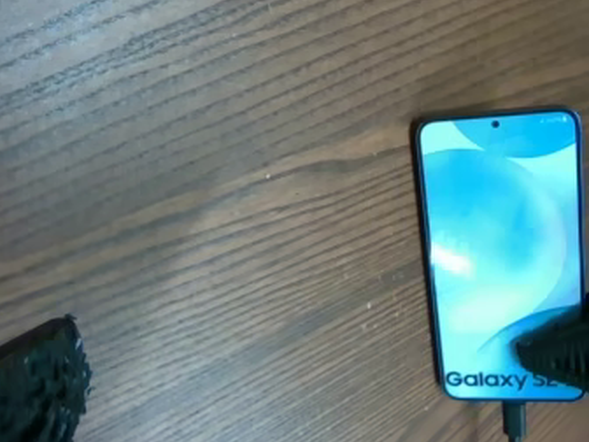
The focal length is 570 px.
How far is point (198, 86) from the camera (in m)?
0.22
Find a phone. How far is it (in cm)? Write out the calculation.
Location: (498, 160)
Opposite edges: (426, 262), (582, 252)
Size in pixels = √((582 − 426)² + (262 − 252)²) = 156 px
Actual size ≈ 7.7 cm
Distance from the camera = focal length × actual size / size in pixels = 570 × 7.7 / 156 = 28.1 cm
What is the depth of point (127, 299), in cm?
21.2
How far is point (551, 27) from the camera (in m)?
0.33
